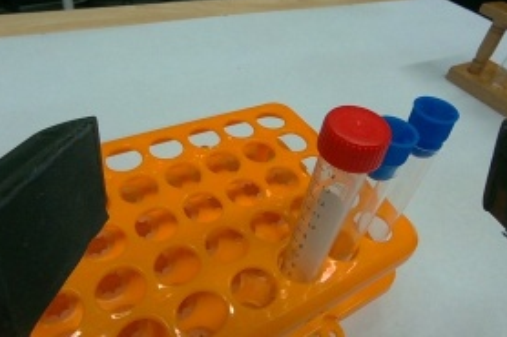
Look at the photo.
the red cap at column 354, row 133 est. width (millimetres) = 20
lens-to-orange plastic rack distance (millimetres) = 162
